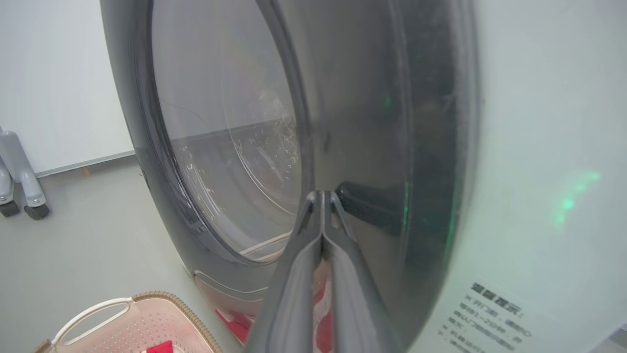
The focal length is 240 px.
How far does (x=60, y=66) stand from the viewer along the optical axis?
823mm

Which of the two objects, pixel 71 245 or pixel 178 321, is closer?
pixel 178 321

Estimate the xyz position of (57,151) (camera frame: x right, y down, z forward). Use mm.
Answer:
(-1039, -181, 923)

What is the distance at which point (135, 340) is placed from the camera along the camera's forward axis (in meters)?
0.429

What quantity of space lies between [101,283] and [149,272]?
0.110 m

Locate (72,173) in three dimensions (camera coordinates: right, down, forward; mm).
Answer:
(-1089, -104, 1043)

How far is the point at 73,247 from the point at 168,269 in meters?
0.317

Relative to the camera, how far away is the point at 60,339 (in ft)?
1.100

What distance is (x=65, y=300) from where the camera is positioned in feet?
1.763

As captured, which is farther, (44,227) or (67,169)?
(67,169)

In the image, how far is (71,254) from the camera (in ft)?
2.141

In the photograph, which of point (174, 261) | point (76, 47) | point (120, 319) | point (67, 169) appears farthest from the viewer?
point (67, 169)

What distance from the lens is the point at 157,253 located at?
690 mm

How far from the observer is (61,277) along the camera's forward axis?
58.7 centimetres

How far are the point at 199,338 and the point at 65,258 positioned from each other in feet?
1.866

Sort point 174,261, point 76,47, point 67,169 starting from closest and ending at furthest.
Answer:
point 174,261
point 76,47
point 67,169

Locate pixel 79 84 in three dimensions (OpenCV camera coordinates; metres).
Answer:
(-0.913, -0.438, 0.887)

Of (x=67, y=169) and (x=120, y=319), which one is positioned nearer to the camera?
(x=120, y=319)

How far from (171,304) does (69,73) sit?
1.037 metres

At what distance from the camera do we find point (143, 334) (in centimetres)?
43.5

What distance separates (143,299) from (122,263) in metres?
0.325

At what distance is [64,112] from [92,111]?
9.2 centimetres

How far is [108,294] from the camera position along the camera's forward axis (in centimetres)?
56.5
